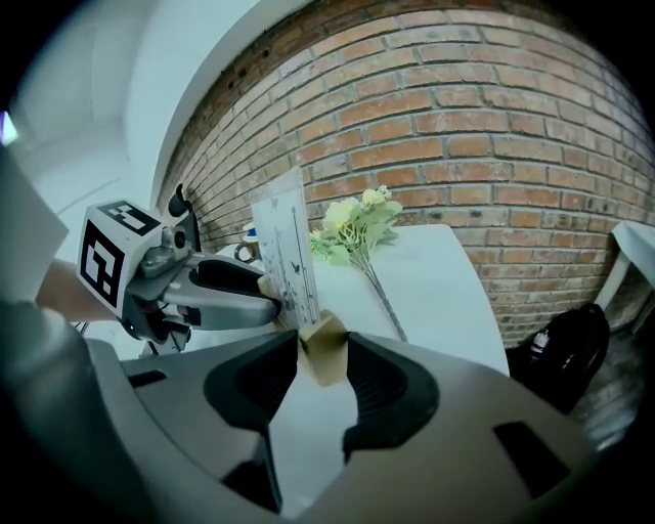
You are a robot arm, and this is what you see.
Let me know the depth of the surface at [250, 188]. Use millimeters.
~572 mm
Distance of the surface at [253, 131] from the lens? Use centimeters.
~42.6 cm
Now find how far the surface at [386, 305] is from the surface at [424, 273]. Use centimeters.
~7.9 cm
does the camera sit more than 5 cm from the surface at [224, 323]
yes
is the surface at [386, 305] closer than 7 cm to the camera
no
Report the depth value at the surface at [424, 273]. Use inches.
~7.0 in
